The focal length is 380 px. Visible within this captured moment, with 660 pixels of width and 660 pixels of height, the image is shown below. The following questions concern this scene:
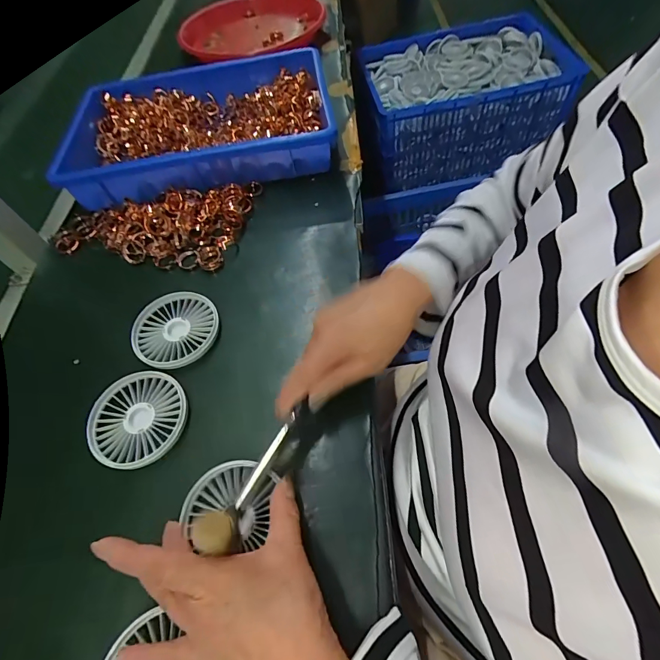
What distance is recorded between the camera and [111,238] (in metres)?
0.462

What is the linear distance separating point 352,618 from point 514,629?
0.125 meters

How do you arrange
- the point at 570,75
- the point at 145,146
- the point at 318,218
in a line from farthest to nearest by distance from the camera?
the point at 570,75
the point at 145,146
the point at 318,218

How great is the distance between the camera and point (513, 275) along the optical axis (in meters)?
0.239

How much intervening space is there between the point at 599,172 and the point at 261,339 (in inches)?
11.67

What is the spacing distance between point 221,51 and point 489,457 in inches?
31.42

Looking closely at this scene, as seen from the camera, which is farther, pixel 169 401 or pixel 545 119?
pixel 545 119

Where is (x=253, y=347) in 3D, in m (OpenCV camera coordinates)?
(-0.077, 0.017, 0.384)

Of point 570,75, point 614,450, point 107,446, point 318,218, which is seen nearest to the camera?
point 614,450

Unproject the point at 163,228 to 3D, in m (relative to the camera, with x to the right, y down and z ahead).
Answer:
(-0.206, -0.125, 0.468)

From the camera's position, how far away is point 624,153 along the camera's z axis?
0.198 meters

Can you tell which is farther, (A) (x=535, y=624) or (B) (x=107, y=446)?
(B) (x=107, y=446)

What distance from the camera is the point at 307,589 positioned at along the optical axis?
9.13 inches

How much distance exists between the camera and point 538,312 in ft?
0.697

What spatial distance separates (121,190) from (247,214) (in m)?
0.167

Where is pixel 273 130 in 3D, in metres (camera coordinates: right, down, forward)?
(-0.080, -0.282, 0.534)

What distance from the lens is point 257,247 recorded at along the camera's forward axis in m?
0.449

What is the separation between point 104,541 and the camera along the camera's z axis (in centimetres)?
23.4

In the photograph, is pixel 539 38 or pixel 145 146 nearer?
pixel 145 146

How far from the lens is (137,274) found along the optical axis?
453 mm

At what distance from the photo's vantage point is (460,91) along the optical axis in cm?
125.9

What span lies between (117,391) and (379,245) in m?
0.763

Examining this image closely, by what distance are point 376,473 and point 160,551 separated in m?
0.167
